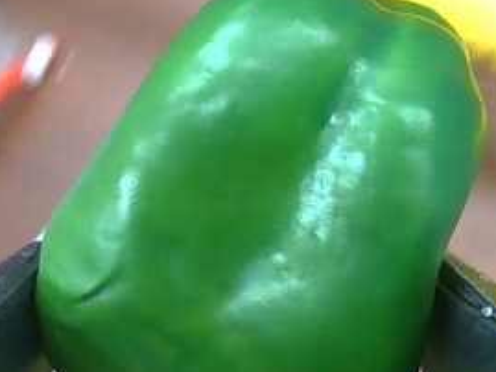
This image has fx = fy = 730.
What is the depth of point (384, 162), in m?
0.113
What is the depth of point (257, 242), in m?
0.113
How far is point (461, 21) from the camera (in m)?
0.225
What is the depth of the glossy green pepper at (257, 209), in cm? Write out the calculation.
Physical size: about 6.2 cm
Opposite edges: (121, 117), (426, 324)
Size in the image = sqrt((426 - 121)^2 + (324 - 117)^2) = 369 px
Distance = focal length * physical size / size in the image = 730 * 6.2 / 369 = 12.3 cm
